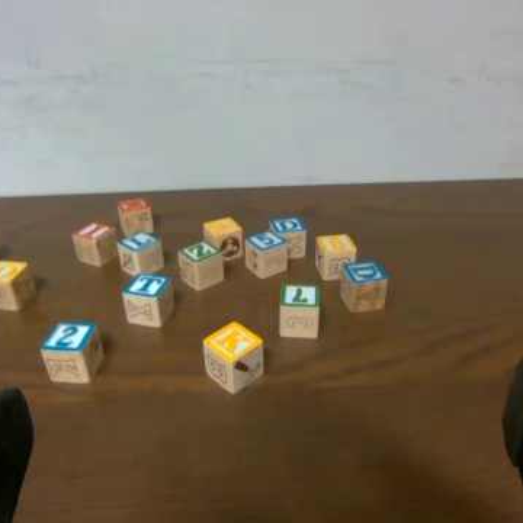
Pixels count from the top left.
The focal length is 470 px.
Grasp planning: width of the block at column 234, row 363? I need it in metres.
I'd say 0.046 m.
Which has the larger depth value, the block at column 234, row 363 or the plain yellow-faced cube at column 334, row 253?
The plain yellow-faced cube is farther.
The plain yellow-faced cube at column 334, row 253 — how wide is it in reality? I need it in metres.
Roughly 0.036 m.
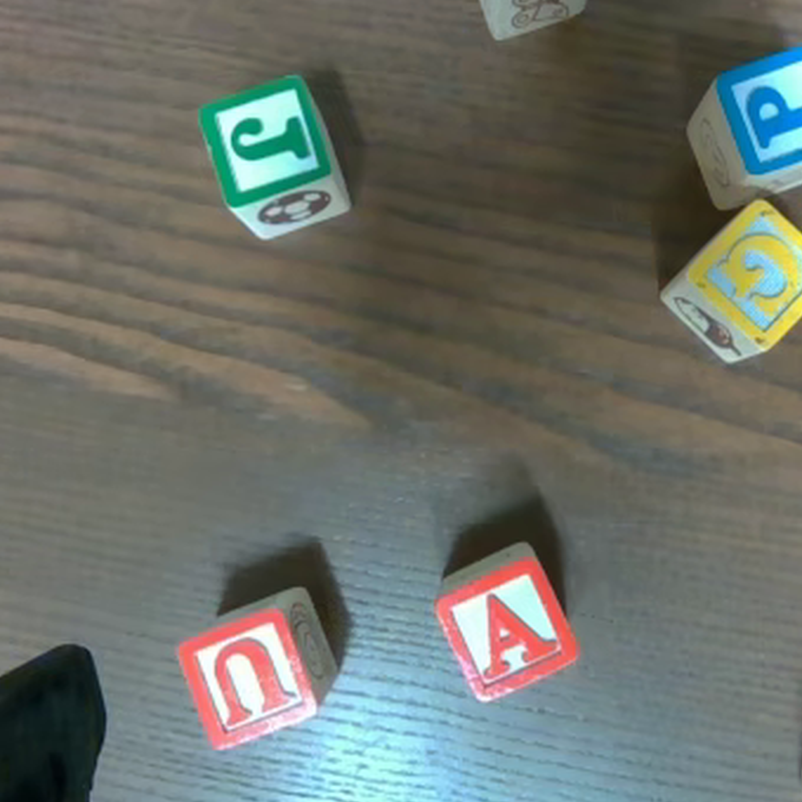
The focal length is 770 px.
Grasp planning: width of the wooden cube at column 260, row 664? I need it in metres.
I'd say 0.037 m.
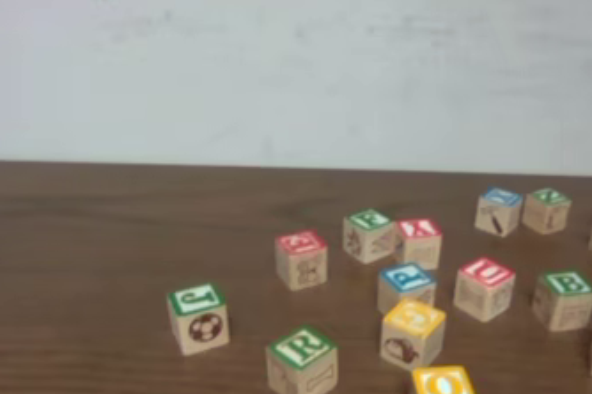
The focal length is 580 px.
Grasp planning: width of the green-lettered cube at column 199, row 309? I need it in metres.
I'd say 0.032 m.
